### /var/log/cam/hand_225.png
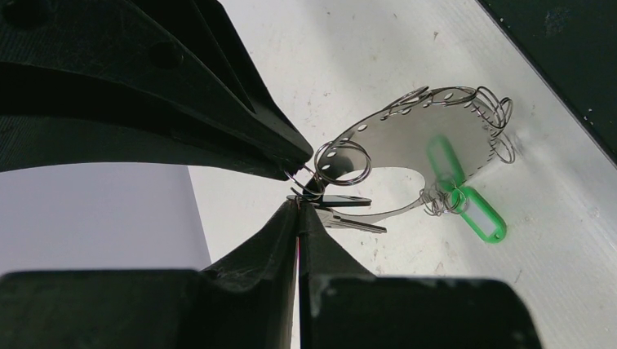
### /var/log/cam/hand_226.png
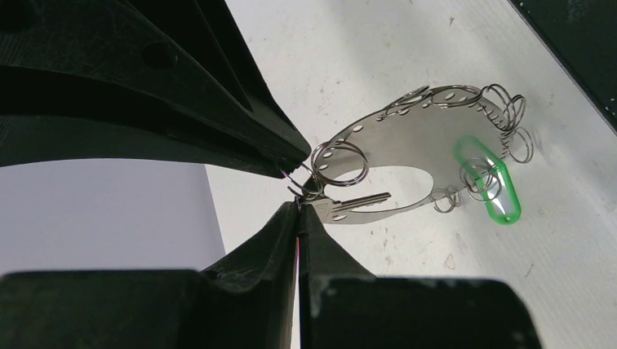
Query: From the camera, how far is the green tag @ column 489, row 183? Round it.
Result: Approx. 25cm
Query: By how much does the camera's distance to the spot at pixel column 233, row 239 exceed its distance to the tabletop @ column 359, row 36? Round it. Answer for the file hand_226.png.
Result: Approx. 37cm
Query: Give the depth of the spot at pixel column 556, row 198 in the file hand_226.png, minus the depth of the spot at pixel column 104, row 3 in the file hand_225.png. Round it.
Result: 15cm
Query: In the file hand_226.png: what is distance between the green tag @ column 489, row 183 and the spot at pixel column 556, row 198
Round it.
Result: Approx. 4cm
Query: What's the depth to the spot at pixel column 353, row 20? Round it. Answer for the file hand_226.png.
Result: Approx. 37cm
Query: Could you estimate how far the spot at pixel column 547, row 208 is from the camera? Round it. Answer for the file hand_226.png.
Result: Approx. 23cm
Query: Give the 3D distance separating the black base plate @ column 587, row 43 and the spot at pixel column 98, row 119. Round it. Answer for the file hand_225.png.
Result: Approx. 25cm
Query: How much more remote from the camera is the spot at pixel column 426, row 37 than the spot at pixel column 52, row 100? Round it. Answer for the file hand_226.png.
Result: Approx. 21cm
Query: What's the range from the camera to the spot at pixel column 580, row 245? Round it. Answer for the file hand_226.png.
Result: Approx. 21cm
